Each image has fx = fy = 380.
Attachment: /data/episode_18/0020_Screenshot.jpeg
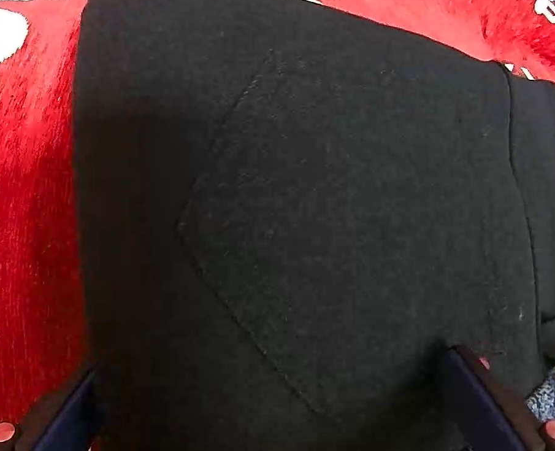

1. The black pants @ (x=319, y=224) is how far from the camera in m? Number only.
0.101
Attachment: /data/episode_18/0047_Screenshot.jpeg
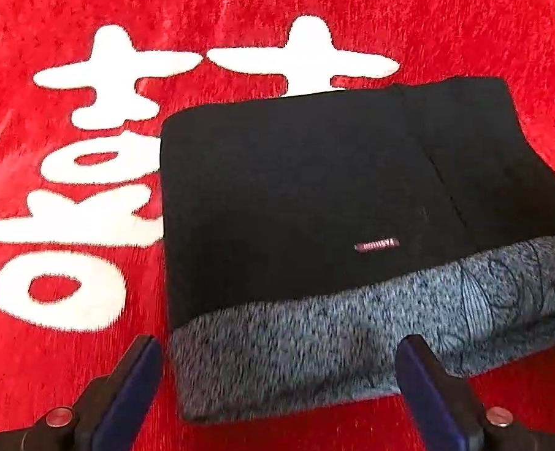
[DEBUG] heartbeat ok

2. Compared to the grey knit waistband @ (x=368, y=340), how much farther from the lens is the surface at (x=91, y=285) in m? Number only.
0.083
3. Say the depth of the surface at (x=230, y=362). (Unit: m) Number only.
0.136
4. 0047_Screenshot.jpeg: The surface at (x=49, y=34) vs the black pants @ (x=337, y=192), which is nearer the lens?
black pants @ (x=337, y=192)
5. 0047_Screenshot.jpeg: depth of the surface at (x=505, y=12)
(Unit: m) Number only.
0.308
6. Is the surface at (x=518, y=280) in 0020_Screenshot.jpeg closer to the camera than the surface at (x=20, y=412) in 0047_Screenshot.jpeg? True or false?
True.
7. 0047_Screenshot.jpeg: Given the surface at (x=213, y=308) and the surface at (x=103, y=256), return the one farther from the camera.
surface at (x=103, y=256)
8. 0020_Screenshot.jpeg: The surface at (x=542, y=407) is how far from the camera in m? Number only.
0.121
